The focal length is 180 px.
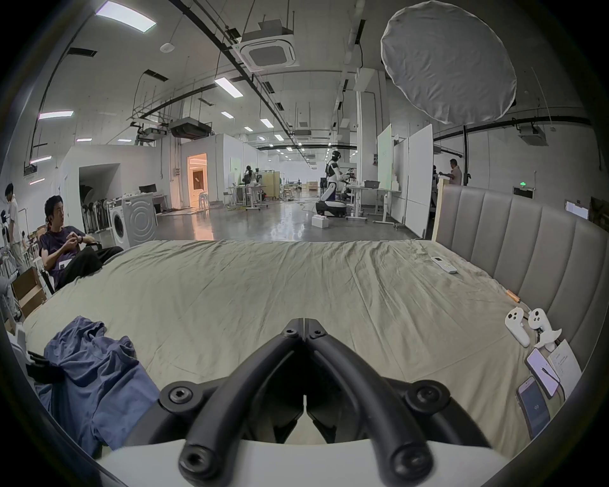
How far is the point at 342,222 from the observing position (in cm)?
360.2

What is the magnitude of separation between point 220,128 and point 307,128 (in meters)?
3.803

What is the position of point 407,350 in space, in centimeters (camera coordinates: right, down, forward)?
(21.1, 21.9, 28.9)

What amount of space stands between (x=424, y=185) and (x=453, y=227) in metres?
2.000

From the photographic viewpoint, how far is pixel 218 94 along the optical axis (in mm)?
4632

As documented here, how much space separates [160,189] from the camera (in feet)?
18.377

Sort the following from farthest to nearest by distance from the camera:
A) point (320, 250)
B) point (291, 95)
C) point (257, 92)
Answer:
point (291, 95), point (257, 92), point (320, 250)

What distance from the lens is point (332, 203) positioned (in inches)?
158.71

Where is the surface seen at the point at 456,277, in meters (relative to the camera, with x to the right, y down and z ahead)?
(0.580, 0.128, 0.523)

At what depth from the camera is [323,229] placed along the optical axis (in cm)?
312.7

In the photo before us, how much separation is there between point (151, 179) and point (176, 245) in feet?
25.017

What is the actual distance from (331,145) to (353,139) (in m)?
0.962

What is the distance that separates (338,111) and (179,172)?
7050 millimetres

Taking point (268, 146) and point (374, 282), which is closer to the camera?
point (374, 282)

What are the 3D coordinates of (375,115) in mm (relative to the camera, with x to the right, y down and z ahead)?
(2323, -4235, 4692)

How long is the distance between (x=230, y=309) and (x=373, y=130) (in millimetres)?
6371

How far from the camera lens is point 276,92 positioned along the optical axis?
537.7 centimetres

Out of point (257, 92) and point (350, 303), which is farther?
point (257, 92)

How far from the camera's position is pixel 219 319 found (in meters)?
0.384

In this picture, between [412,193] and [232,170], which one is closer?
[412,193]

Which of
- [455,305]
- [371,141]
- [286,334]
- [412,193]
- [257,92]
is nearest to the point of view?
[286,334]

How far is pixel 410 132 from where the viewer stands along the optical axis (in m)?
5.283

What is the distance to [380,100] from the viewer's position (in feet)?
14.734
